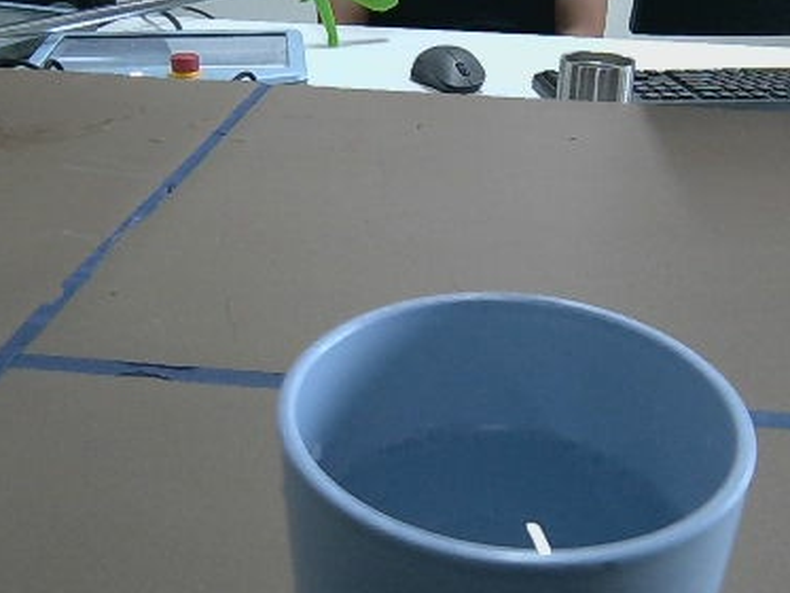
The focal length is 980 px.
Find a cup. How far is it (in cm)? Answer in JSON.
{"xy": [515, 471], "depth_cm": 20.4}
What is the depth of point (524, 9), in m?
1.540
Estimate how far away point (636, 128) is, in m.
0.662
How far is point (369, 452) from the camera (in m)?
0.194
